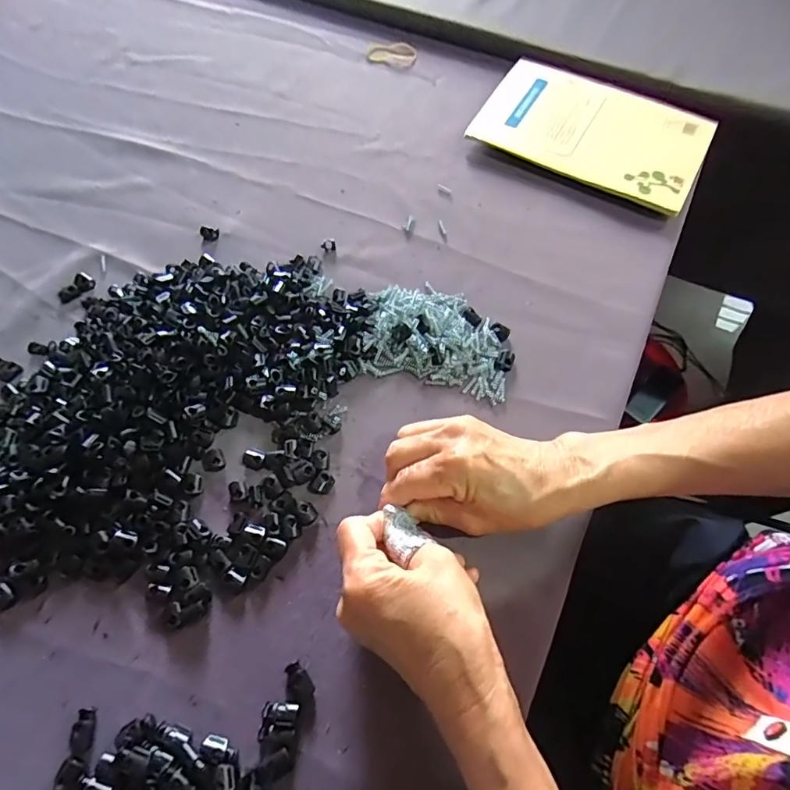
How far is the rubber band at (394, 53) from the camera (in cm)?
53.5
